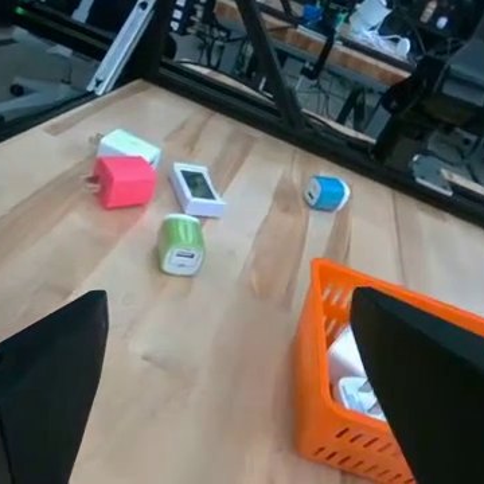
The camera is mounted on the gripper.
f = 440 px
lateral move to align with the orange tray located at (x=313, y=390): Right: 1.8 inches.
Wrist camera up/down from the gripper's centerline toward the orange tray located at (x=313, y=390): Down.
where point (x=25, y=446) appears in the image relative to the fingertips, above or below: Below.
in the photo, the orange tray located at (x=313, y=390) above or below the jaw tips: Below.
